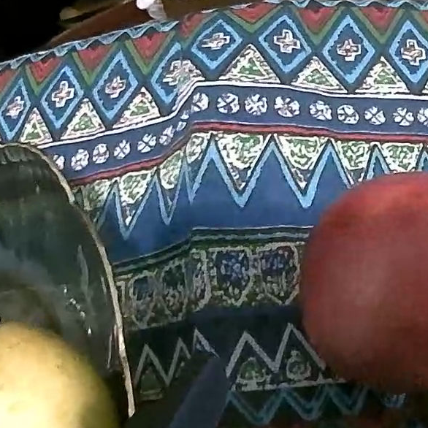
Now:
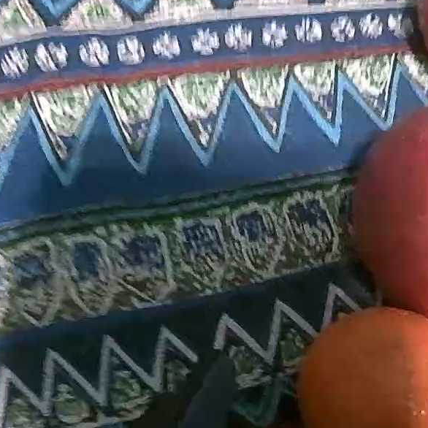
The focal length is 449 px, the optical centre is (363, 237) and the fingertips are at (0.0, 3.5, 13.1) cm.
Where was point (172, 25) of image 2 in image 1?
[378, 99]
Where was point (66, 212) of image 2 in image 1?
[306, 227]
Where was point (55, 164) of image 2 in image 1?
[296, 190]
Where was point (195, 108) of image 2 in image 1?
[398, 167]
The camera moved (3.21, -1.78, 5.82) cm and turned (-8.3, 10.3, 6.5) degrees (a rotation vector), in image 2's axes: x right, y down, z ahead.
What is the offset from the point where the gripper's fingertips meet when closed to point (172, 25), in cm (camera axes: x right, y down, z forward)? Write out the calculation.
Same point in image 1: (378, 99)
Lens distortion: too large to triangulate
Estimated depth ~ 14.5 cm
Right of the camera ~ -7.2 cm
Down from the camera ~ -8.0 cm
Offset = (right, down, depth) - fingertips = (-7.2, -8.0, 14.5) - (0.0, 3.5, 13.1) = (-7.2, -11.5, 1.4) cm
Between the fingers? no
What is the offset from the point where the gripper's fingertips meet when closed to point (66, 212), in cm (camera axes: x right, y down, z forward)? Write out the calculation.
Same point in image 1: (306, 227)
Lens distortion: too large to triangulate
Estimated depth ~ 11.2 cm
Right of the camera ~ -8.8 cm
Down from the camera ~ -0.7 cm
Offset = (right, down, depth) - fingertips = (-8.8, -0.7, 11.2) - (0.0, 3.5, 13.1) = (-8.8, -4.2, -1.9) cm
Between the fingers? no
